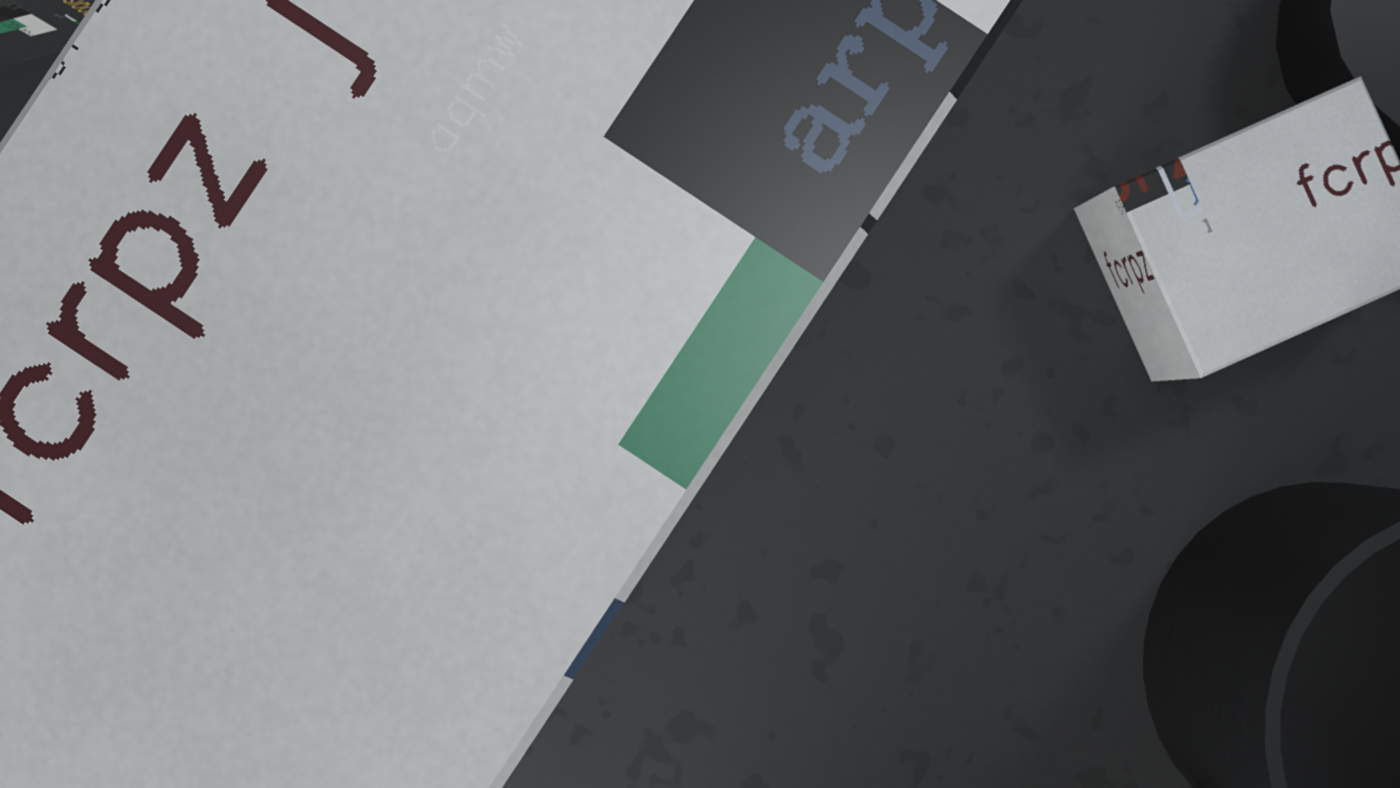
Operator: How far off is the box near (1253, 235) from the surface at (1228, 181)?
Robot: 0.5 inches
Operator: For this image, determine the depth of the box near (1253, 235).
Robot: 14.3 inches
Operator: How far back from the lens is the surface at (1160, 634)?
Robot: 15.5 inches
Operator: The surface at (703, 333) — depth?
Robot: 4.6 inches
